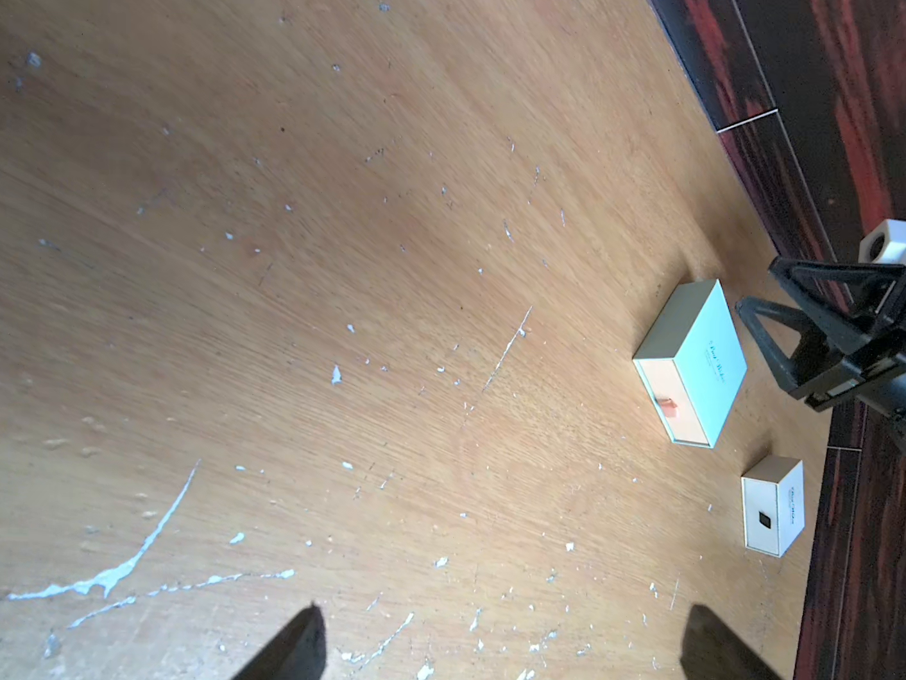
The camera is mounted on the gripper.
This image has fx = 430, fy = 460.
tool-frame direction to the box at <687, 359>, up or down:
down
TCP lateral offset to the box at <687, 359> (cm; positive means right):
15.1
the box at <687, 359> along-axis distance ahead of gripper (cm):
23.7
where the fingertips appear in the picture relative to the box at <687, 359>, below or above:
below
